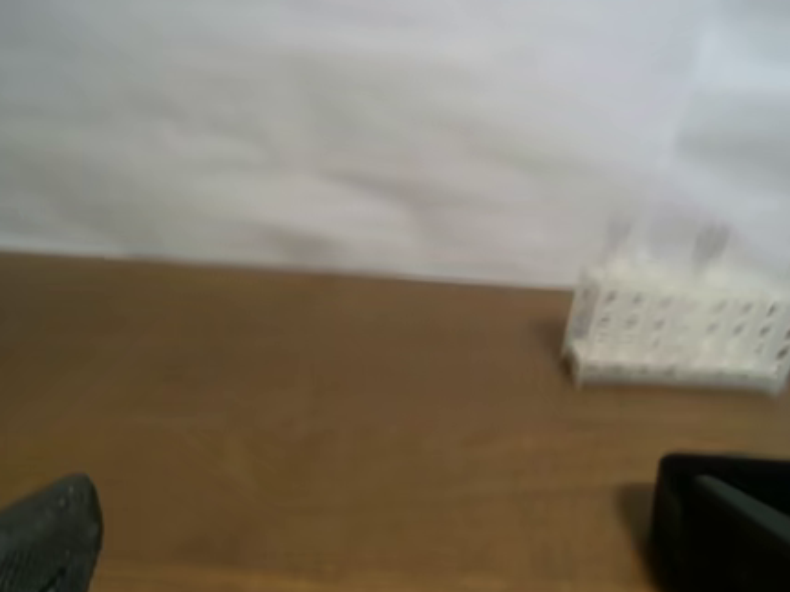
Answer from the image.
[INFO] the white perforated plastic rack at (672, 327) horizontal offset from tool tip: Right by 21.6 centimeters.
[INFO] the white perforated plastic rack at (672, 327) offset from the fingertips along pointing direction: 34.0 centimeters.
